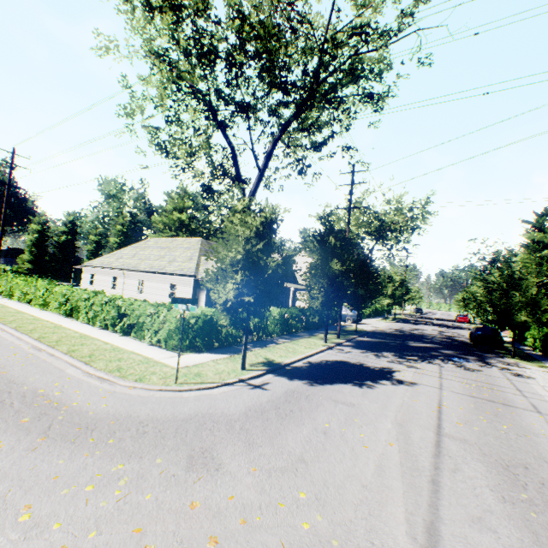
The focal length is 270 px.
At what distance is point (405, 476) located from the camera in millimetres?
4910

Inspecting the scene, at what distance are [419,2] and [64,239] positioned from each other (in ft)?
201

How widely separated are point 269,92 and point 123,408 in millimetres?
17810

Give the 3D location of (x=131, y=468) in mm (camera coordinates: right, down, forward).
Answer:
(-2295, 3135, 4410)

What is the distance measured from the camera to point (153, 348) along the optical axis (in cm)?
1137

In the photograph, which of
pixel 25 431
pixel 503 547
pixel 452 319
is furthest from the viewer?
pixel 452 319

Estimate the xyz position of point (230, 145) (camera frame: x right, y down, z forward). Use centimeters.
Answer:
(-285, -849, 1805)

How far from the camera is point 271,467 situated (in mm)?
4777

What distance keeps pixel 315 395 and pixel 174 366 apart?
4804 millimetres

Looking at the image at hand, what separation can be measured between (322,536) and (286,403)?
399 cm

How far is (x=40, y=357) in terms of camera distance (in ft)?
30.5

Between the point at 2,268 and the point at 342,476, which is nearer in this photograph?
the point at 342,476

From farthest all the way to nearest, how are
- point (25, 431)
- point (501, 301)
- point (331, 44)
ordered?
1. point (501, 301)
2. point (331, 44)
3. point (25, 431)

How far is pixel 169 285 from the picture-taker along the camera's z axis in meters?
25.9

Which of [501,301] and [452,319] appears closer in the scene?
[501,301]

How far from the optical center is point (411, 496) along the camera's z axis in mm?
4430

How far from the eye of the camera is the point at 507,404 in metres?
9.19

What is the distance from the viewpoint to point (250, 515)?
147 inches

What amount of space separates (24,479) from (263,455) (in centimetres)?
362

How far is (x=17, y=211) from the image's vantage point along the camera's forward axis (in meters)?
61.9

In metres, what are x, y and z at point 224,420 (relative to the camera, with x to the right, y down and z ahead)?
(-1.12, 3.34, 6.23)

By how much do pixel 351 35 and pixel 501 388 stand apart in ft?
58.8

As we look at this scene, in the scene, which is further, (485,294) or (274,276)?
(485,294)
